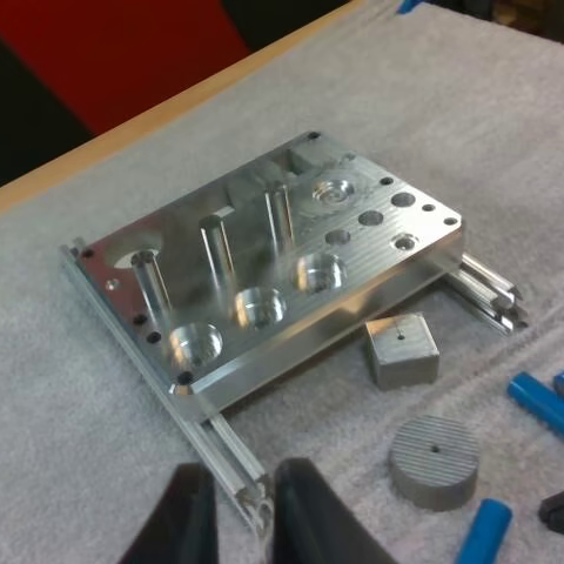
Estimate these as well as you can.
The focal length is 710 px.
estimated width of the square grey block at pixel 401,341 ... 0.04 metres.
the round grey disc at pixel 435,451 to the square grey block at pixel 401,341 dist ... 0.09 metres.
